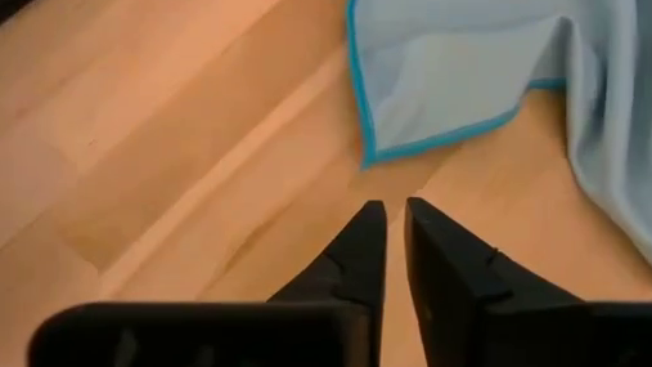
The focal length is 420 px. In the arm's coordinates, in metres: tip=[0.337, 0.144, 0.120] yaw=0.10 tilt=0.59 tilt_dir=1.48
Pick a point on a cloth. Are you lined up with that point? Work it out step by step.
Cloth: pixel (512, 1)
Spot straight below the gripper: (338, 232)
Offset right in the picture: about 0.115 m
Offset up in the picture: about 0.150 m
Picture right, in the arm's axes = (cos(yaw), sin(yaw)) = (cos(0.10), sin(0.10)) = (0.995, 0.100)
Picture up, in the arm's axes = (-sin(yaw), cos(yaw)) = (-0.100, 0.995)
Move = offset right * picture right + offset up * picture up = 0.115 * (0.995, 0.100) + 0.150 * (-0.100, 0.995) = (0.099, 0.161) m
Target = tip + move = (0.337, 0.144) + (0.099, 0.161) = (0.436, 0.305) m
Length of the move = sqrt(0.099^2 + 0.161^2) = 0.189 m
Lined up (within 0.02 m)? 0.189 >= 0.02, so no
